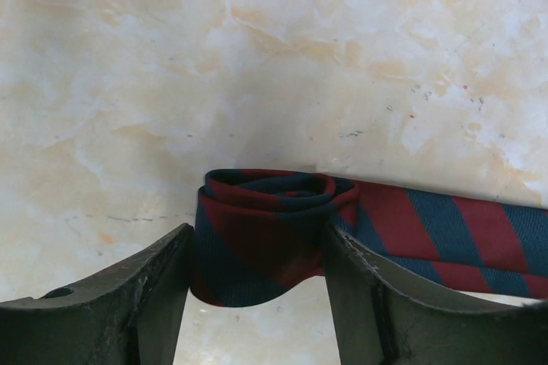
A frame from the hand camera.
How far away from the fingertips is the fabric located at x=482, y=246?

114 millimeters.

